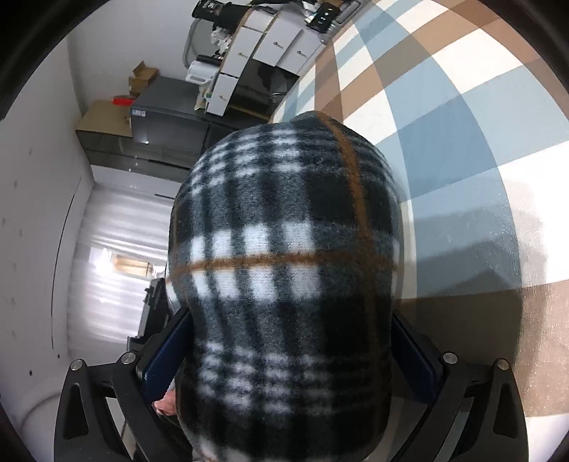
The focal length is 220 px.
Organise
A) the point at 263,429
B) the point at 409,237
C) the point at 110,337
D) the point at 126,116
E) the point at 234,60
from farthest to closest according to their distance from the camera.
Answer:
the point at 110,337 → the point at 126,116 → the point at 234,60 → the point at 409,237 → the point at 263,429

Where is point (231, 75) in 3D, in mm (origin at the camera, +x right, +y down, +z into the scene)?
(-348, -1021, 1020)

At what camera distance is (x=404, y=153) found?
0.13 m

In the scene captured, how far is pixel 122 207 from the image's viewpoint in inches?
89.58

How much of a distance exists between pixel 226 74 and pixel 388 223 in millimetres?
1437

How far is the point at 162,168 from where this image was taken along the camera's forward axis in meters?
1.98

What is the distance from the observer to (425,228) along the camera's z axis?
0.11 meters

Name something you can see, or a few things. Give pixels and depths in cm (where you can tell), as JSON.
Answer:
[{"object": "cabinet", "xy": [239, 52]}, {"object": "fleece", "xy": [285, 266], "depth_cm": 7.7}, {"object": "checked cloth", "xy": [445, 124], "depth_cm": 9.6}]

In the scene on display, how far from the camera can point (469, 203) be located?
8.2 cm

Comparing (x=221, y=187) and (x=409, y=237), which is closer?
(x=221, y=187)

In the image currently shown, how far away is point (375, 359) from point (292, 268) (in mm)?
53

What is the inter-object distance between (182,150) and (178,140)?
0.466 feet

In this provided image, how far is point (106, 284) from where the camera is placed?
217.4 centimetres

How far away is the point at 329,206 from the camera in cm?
8.0

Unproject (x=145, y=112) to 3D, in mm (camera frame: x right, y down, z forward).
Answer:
(-1081, -995, 1177)

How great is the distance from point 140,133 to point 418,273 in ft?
6.89

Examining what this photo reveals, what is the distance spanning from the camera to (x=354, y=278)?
0.08 metres

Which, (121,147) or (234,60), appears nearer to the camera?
(234,60)
